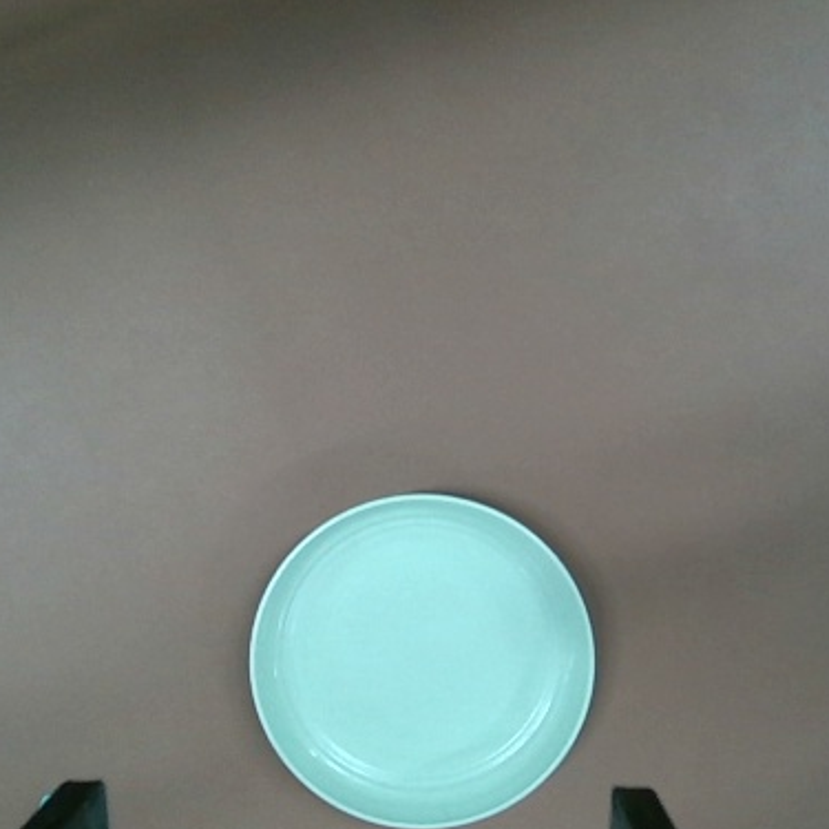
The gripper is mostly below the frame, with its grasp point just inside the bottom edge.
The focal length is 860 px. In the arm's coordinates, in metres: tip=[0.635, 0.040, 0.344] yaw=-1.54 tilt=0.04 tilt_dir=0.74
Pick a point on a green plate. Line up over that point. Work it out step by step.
Green plate: at (425, 639)
Where the gripper would land: (416, 548)
Offset right in the image ~ 0.005 m
Offset up in the image ~ -0.056 m
Image right, in the arm's axes = (cos(yaw), sin(yaw)) = (cos(-1.54), sin(-1.54)) = (0.031, -1.000)
Image up, in the arm's axes = (-sin(yaw), cos(yaw)) = (1.000, 0.031)
Move = offset right * image right + offset up * image up = 0.005 * (0.031, -1.000) + (-0.056) * (1.000, 0.031) = (-0.056, -0.007) m
New position = tip + move = (0.635, 0.040) + (-0.056, -0.007) = (0.579, 0.033) m
Distance to move = sqrt((-0.056)**2 + (-0.007)**2) = 0.056 m
Lined up to begin with (within 0.02 m)? 0.056 >= 0.02, so no
